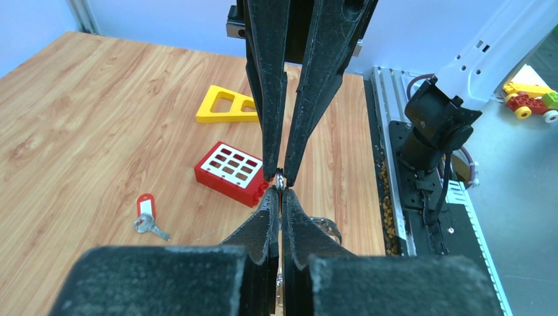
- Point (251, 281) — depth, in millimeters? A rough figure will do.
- 42 mm
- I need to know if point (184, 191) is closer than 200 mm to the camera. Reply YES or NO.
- NO
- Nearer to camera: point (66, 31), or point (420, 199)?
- point (420, 199)
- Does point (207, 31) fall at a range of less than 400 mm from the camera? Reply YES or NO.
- NO
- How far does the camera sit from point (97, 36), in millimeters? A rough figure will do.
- 662 mm
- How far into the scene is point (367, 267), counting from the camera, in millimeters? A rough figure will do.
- 33 mm
